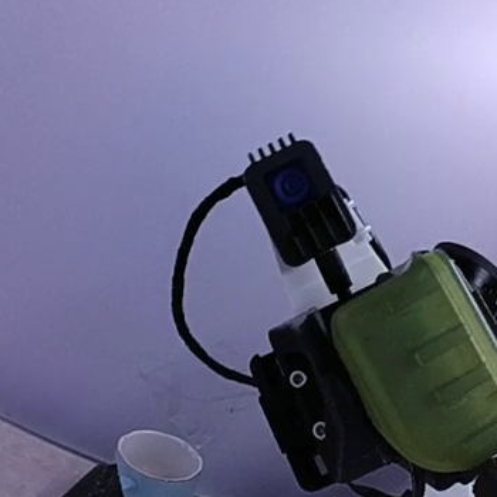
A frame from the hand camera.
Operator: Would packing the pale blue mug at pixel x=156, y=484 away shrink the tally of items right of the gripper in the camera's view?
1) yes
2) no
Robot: 2
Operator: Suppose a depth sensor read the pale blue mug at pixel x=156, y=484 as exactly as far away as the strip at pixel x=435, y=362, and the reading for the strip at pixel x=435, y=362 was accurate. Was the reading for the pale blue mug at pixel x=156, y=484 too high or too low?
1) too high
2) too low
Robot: 2
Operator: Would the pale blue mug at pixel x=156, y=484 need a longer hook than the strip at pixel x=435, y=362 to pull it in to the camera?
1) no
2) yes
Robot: 2
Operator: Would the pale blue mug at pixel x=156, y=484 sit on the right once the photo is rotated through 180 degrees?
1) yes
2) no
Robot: 1
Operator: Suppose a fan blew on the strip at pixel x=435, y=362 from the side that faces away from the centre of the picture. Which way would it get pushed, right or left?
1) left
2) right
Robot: 1
